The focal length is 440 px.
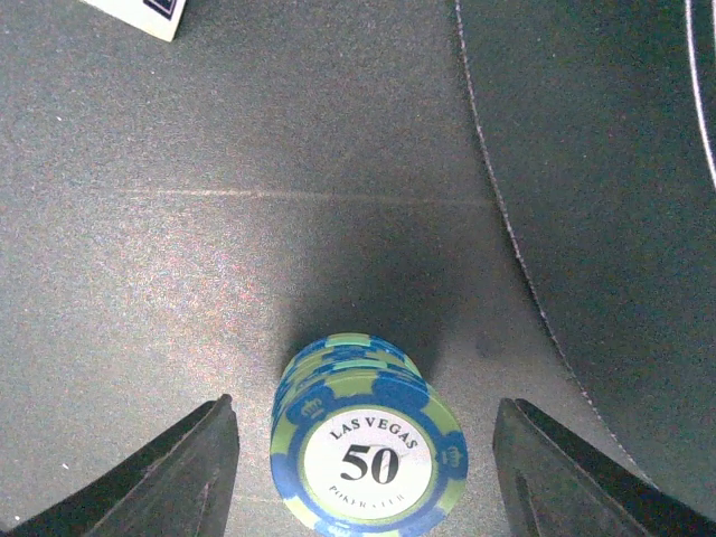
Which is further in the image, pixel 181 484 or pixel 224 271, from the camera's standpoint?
pixel 224 271

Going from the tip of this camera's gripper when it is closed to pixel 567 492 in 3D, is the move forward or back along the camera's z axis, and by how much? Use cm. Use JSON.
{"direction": "back", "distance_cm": 3.2}

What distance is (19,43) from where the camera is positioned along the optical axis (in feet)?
0.328

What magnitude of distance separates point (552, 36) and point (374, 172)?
0.155 ft

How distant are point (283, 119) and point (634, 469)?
130mm

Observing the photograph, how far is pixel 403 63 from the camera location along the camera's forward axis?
9.7cm

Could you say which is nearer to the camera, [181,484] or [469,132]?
[181,484]

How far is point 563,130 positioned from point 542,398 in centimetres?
6.8

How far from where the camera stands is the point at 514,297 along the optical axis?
0.356ft

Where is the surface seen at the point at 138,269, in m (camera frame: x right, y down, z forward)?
(-0.055, 0.000, 0.112)

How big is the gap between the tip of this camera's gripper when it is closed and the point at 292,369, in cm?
2.3

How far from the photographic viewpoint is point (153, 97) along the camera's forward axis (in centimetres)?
10.1

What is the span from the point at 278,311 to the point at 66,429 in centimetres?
7.4

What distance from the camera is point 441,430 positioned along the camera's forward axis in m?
0.086

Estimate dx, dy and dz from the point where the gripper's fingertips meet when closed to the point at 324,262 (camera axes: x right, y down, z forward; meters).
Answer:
(-0.010, -0.035, 0.013)

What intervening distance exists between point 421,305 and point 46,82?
0.104 metres

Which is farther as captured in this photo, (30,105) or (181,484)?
(30,105)

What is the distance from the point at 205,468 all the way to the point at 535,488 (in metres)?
0.058

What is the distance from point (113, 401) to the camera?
0.401 feet

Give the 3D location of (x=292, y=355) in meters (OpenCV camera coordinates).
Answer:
(-0.016, 0.022, 0.116)

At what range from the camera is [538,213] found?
0.333ft

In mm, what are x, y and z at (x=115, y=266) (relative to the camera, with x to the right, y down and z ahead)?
(-61, -1, 112)

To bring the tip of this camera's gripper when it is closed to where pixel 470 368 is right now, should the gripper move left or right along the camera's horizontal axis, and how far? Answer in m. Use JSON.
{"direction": "right", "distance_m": 0.028}

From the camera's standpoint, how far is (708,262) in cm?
10.2

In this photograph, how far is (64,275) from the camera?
0.373ft
